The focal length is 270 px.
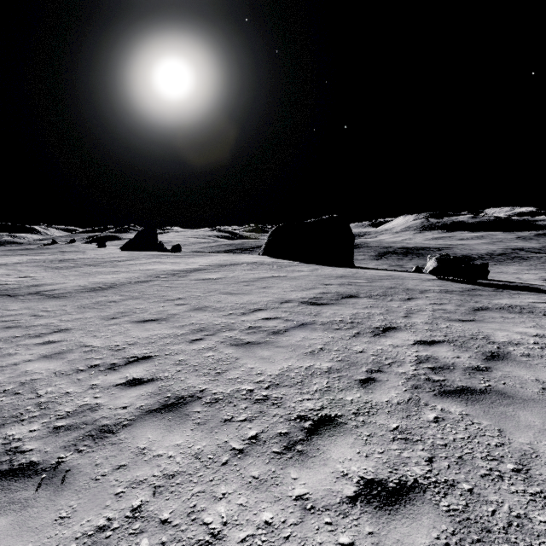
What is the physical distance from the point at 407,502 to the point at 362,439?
0.79 metres

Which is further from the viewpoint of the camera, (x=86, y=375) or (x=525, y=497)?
(x=86, y=375)

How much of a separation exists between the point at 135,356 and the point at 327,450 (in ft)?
15.2

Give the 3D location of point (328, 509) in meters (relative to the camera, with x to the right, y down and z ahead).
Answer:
(0.48, 2.08, 2.40)

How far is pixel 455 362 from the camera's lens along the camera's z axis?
4992mm

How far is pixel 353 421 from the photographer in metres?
3.51

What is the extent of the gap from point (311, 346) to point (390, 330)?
2204mm

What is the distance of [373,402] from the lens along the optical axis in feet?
12.8

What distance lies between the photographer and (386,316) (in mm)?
7891

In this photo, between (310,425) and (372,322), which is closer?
(310,425)

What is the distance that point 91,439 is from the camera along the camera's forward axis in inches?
135

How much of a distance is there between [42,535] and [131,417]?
5.04 ft

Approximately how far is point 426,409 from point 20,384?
6.82m

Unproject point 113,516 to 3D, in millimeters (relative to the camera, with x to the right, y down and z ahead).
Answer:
(-1424, 2180, 2443)

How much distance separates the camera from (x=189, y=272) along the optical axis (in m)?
19.5

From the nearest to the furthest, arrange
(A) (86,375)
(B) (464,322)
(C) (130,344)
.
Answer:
1. (A) (86,375)
2. (C) (130,344)
3. (B) (464,322)

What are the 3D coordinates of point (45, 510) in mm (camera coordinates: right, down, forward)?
(-2111, 2206, 2535)

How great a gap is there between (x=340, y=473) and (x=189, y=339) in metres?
4.96

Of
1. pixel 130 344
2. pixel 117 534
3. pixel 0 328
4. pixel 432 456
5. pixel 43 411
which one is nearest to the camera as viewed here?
pixel 117 534

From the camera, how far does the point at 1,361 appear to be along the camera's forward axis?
6.07 meters

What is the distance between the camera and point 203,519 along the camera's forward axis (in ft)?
7.77

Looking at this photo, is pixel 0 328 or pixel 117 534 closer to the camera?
pixel 117 534

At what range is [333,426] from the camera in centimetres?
343
